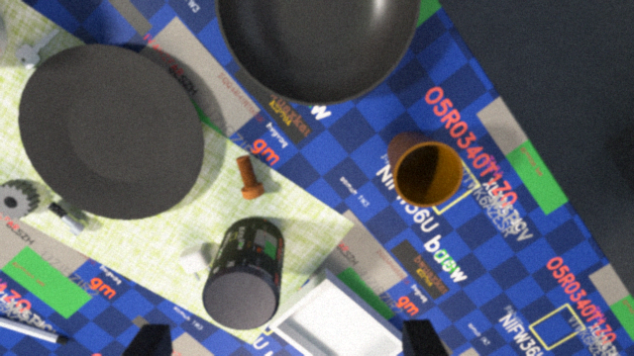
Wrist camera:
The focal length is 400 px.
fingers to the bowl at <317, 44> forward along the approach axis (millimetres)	307
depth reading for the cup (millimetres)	433
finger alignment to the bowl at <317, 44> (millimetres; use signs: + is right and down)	14, -98
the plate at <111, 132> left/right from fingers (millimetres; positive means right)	-204
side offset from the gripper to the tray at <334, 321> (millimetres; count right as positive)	36
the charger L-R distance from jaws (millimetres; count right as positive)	-126
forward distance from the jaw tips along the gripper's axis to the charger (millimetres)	296
